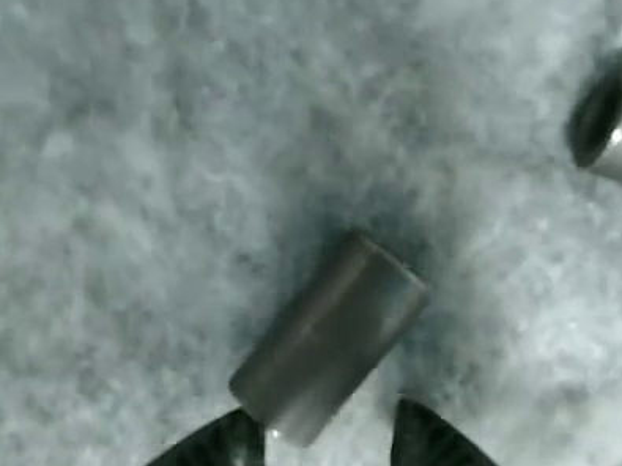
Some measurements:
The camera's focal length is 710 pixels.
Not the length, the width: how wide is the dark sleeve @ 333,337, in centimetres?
1.7 centimetres
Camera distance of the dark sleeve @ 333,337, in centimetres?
11.5 centimetres
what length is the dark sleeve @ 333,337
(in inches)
1.4 inches
